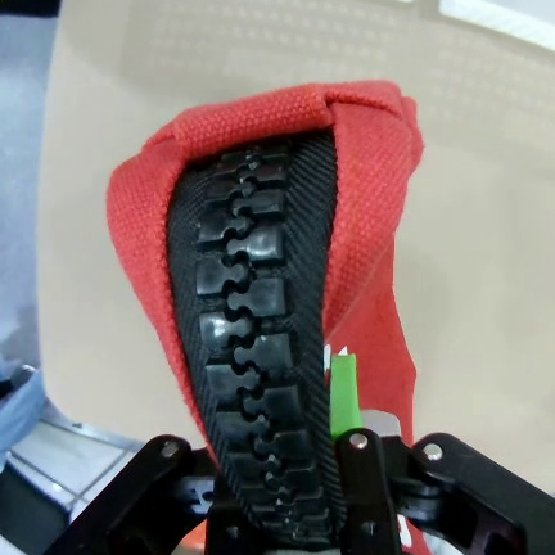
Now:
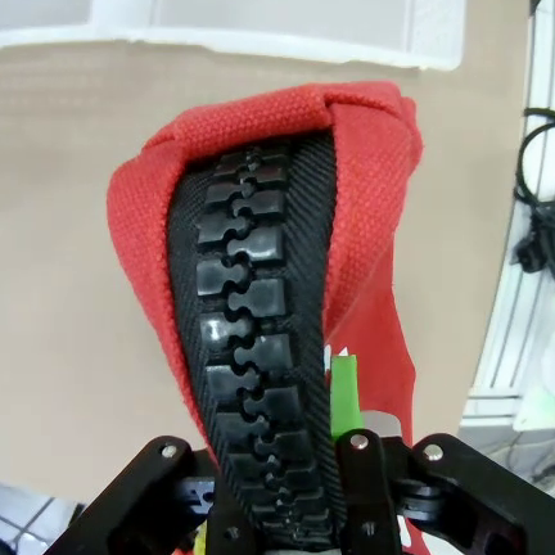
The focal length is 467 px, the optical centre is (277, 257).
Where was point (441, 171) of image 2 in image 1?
out of view
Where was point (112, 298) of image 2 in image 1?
hidden
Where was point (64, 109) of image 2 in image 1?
[348, 57]
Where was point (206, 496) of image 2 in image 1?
on the gripper
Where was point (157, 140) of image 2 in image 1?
on the gripper
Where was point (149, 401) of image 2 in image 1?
hidden
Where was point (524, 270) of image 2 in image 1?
out of view
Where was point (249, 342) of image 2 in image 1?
on the gripper
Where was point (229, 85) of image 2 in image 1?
[509, 68]
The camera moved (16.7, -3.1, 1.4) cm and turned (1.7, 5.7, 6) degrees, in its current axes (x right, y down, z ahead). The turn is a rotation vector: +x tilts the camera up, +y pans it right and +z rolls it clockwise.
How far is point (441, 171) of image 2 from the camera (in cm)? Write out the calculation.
Same point in image 1: out of view, so can't triangulate
Depth ≈ 33.8 cm
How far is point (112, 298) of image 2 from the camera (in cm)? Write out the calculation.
Same point in image 1: hidden, so can't triangulate
Depth ≈ 35.7 cm
